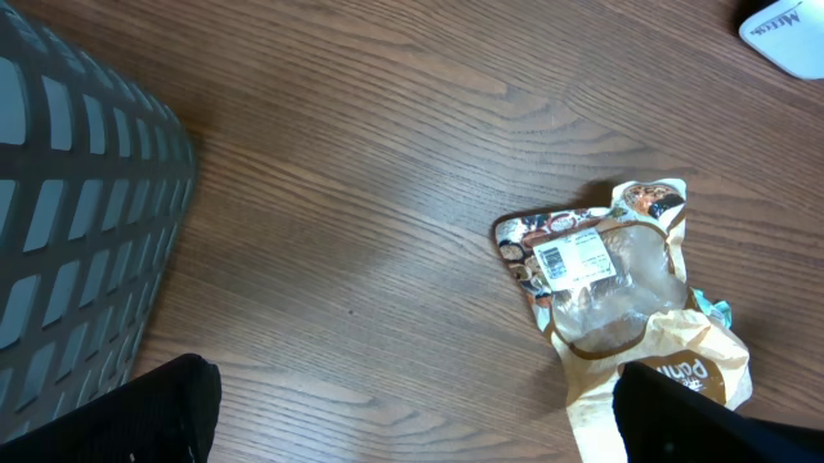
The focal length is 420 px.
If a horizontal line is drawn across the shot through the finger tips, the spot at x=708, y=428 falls below it.
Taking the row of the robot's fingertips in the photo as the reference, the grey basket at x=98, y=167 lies above it.
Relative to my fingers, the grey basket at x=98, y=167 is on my left.
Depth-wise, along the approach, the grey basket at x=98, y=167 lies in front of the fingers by 3.4 in.
